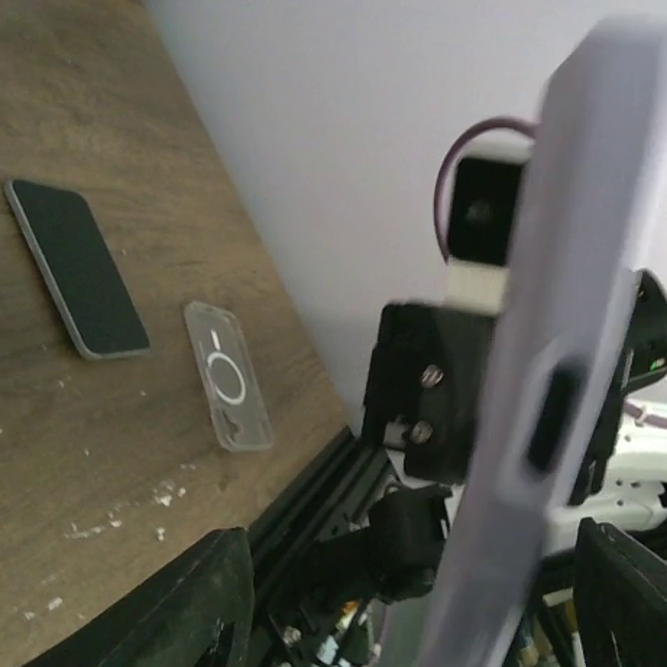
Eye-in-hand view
the phone seen at (58, 223) lateral displacement from the fingertips: left 26.9 centimeters
remaining stroke from the gripper tips to the phone seen at (58, 223): 35.8 centimeters
